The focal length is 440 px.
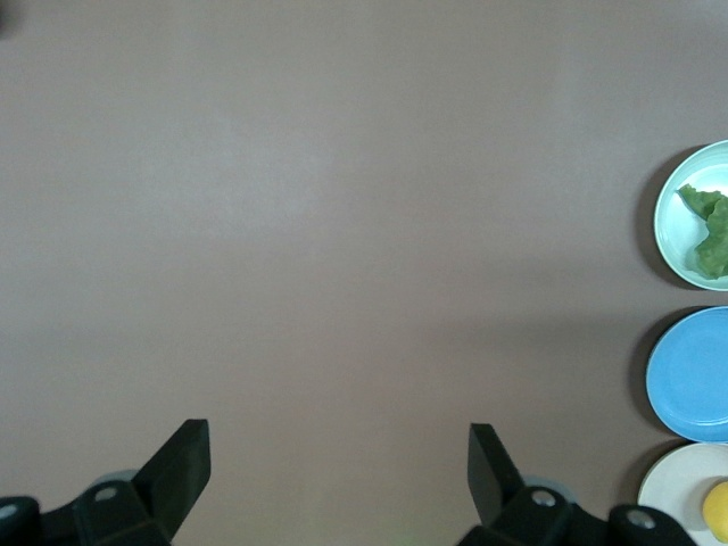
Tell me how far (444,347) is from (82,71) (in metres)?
0.64

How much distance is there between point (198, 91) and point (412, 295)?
409 mm

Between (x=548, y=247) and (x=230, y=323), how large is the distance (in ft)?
1.53

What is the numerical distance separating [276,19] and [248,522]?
738 mm

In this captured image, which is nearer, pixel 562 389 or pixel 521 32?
pixel 521 32

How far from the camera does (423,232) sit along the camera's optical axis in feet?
2.02

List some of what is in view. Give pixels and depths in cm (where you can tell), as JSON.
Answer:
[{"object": "beige plate", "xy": [671, 501], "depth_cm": 64.3}, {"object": "mint plate", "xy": [671, 245], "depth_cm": 60.0}, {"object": "lettuce", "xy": [712, 228]}, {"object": "lemon", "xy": [717, 513]}]

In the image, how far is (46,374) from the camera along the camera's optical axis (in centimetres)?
66.6

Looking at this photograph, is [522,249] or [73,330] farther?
[73,330]

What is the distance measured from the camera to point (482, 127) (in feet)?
1.95

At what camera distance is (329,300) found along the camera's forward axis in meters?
0.63

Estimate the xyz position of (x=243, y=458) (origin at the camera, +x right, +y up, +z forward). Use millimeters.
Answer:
(-189, -277, 670)

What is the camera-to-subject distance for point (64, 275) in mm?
644

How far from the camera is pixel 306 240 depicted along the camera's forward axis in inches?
24.56

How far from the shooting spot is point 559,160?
1.956ft

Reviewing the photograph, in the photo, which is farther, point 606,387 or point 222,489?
point 222,489

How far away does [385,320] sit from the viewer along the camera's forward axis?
2.079ft

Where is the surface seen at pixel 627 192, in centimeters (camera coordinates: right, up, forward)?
(35.5, 11.6, 59.8)
